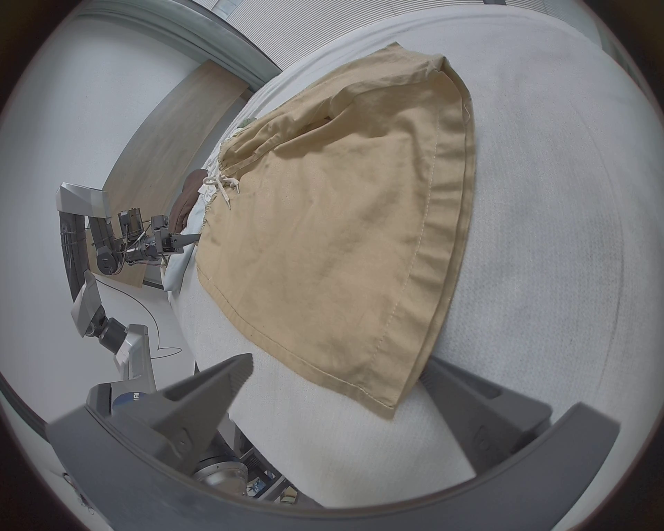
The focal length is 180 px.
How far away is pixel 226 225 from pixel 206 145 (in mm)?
1012

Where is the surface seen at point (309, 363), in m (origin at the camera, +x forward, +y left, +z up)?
(0.118, 0.016, -0.070)

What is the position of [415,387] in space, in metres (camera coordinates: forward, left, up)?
(0.078, -0.044, -0.064)

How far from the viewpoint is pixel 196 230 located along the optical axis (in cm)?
42.0

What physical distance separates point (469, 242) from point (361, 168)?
0.104 m

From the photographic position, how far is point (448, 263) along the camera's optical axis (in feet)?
0.268

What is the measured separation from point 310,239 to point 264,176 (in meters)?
0.178

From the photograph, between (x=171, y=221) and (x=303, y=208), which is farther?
(x=171, y=221)

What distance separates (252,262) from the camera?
20.2cm

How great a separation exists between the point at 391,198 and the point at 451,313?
0.267 ft

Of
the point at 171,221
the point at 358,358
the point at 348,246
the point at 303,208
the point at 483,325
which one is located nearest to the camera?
the point at 483,325

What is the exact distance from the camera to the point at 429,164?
9.9 centimetres

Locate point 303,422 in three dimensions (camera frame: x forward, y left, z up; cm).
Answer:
(10.6, 2.1, -11.7)

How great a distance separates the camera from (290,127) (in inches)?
7.80

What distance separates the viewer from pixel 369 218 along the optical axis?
0.122 metres

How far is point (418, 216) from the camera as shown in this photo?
0.100 metres

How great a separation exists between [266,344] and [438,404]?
14.0 cm

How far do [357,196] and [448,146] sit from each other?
2.93 inches

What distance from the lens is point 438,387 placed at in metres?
0.063

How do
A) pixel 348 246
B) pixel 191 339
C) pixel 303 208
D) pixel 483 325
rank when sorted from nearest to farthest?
pixel 483 325
pixel 348 246
pixel 303 208
pixel 191 339

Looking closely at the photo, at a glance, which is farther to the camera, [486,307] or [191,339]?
[191,339]

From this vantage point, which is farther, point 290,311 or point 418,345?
point 290,311

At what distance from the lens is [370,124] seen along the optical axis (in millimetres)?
135
